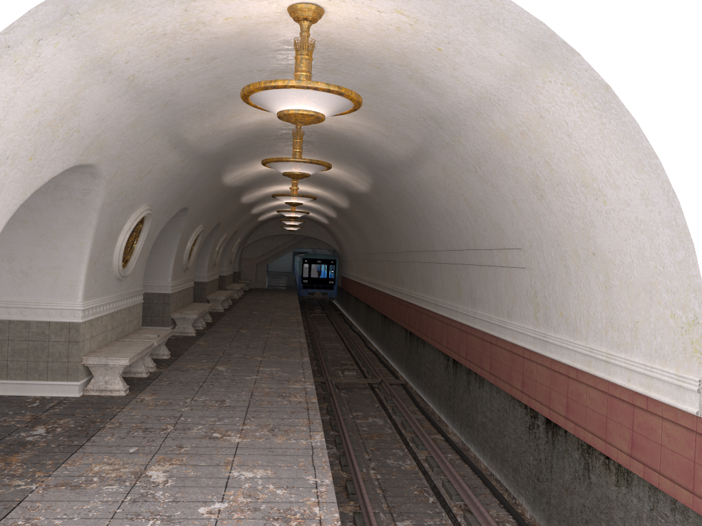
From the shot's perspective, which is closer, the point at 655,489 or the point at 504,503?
the point at 655,489

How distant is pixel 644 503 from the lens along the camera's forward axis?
5.05 metres

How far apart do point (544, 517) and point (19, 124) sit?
21.6ft

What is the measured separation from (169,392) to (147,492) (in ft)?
11.7

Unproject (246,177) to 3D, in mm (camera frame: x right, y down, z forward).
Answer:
(-2451, -2001, 14255)

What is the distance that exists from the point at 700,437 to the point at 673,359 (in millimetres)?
582

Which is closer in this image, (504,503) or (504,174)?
(504,174)

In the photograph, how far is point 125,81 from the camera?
547 centimetres

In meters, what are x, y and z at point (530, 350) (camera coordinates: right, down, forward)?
(2.15, 1.04, 7.26)

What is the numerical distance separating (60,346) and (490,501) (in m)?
5.87

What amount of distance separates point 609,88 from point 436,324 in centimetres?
818

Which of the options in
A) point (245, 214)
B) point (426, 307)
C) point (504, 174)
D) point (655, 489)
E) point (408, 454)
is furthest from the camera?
point (245, 214)

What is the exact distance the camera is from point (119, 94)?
5639 millimetres

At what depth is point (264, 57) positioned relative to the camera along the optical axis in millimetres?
6195

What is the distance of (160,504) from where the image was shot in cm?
470

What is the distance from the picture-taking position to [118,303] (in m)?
9.61

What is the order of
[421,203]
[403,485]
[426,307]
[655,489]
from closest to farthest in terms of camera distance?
[655,489] → [403,485] → [421,203] → [426,307]

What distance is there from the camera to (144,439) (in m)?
6.28

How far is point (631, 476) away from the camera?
526cm

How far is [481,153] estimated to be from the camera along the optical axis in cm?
678

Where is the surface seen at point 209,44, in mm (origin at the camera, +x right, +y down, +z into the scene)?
(-1289, -1989, 5537)

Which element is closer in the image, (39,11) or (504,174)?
(39,11)

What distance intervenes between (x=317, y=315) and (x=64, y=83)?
2742cm
